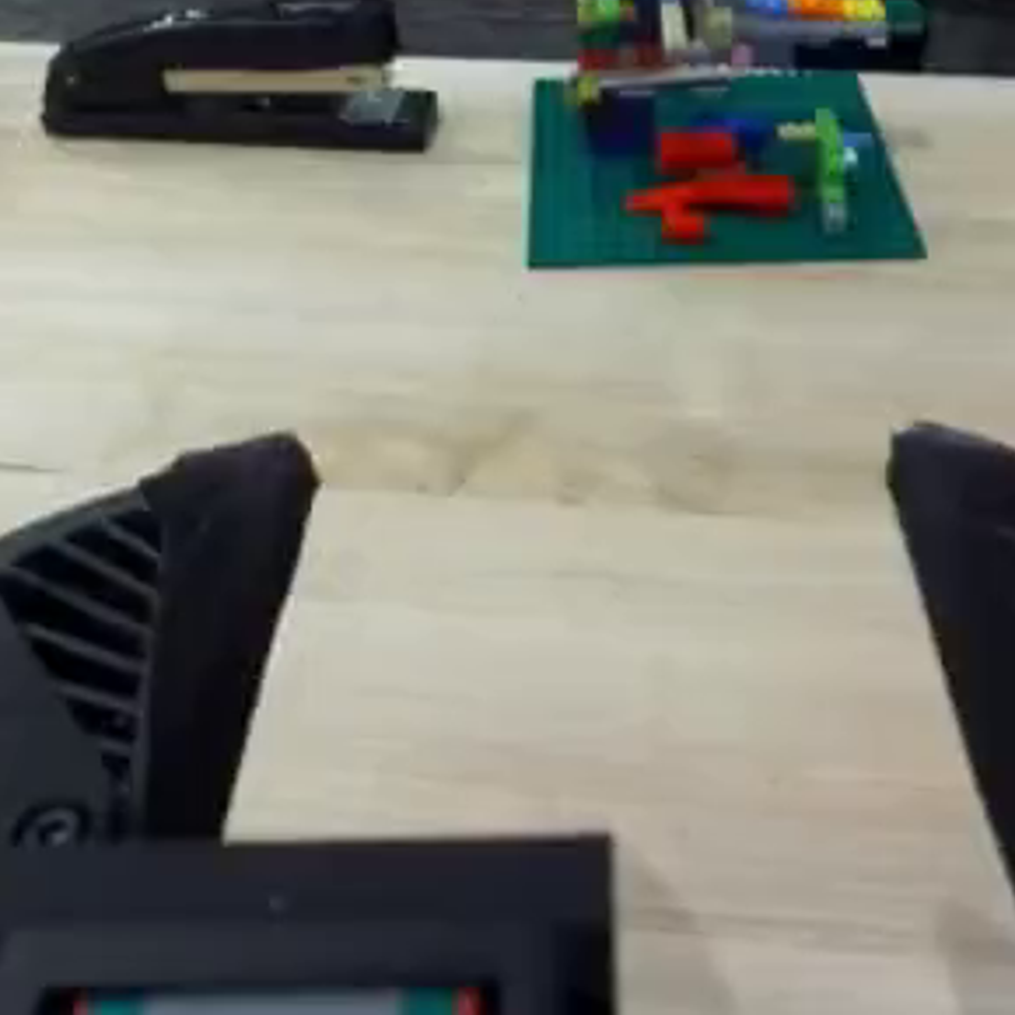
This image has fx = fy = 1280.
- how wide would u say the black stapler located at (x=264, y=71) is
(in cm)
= 6.0
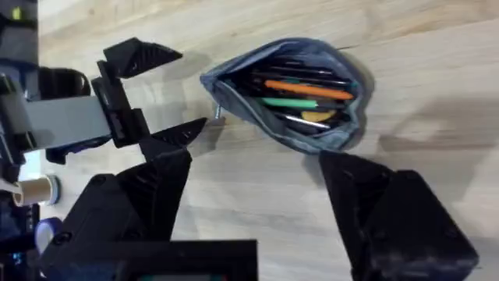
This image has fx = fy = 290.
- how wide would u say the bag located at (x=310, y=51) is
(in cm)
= 11.3
